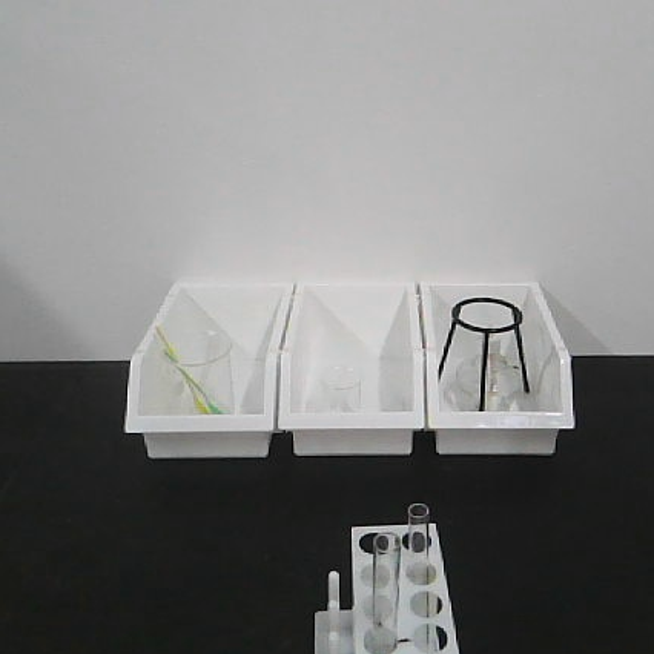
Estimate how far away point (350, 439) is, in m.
0.82
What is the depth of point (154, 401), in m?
0.83
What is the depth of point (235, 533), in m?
0.73
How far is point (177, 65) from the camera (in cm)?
86.9
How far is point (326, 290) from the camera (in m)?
0.97
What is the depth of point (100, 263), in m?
0.97
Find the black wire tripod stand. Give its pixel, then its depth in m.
(487, 313), 0.983 m
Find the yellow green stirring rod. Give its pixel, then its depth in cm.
(203, 398), 90.6 cm
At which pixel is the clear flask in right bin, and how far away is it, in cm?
(485, 379), 89.6 cm
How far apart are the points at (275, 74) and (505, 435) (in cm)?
48.2
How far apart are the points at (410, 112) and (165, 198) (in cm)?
31.7
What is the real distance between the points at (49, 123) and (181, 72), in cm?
17.4
